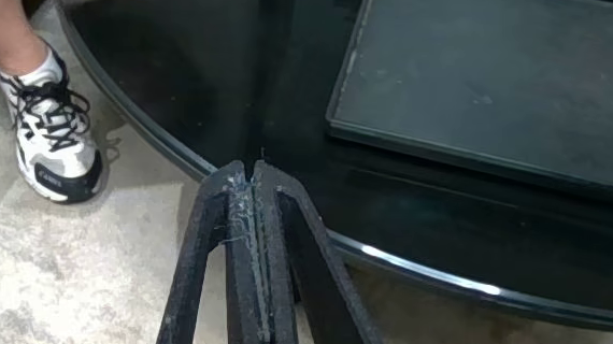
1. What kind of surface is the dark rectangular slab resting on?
A glossy black table with a curved edge
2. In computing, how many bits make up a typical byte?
Eight bits
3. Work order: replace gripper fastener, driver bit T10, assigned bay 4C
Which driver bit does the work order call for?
The work order calls for a T10 driver bit.
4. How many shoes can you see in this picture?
There is one shoe.
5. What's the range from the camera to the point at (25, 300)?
About 88.7 cm
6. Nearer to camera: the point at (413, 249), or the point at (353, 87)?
The point at (413, 249)
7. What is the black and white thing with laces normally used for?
Wearing on a foot
